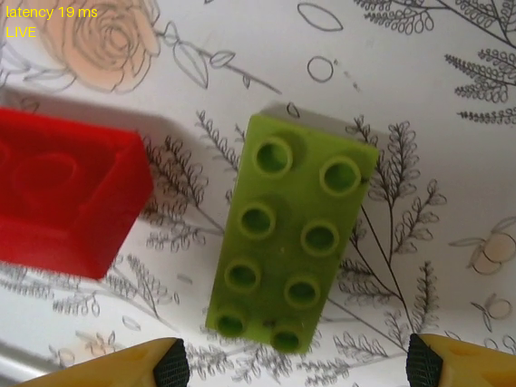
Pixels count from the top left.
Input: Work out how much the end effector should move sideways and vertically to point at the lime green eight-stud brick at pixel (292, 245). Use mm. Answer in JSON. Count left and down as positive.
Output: {"left_mm": 1, "down_mm": -27}
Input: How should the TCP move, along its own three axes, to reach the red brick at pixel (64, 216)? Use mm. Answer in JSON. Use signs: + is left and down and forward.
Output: {"left_mm": 47, "down_mm": -42, "forward_mm": -6}
